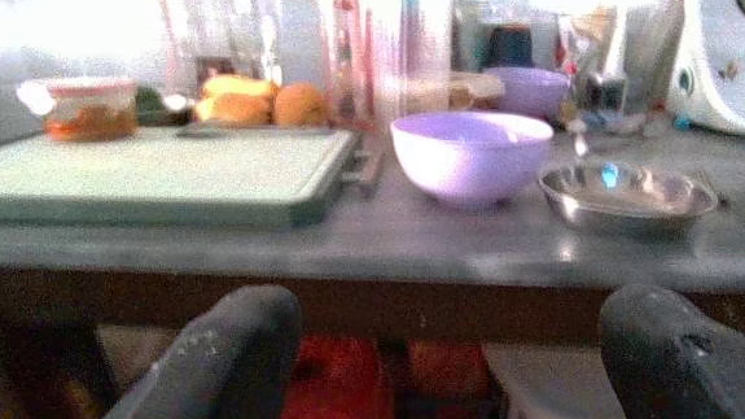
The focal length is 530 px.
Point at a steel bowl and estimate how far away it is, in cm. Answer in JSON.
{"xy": [603, 195], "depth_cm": 46.2}
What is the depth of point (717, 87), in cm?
68.4
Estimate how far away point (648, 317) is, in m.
0.09
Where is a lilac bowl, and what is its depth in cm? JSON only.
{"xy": [470, 158], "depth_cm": 39.8}
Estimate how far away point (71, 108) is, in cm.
55.2
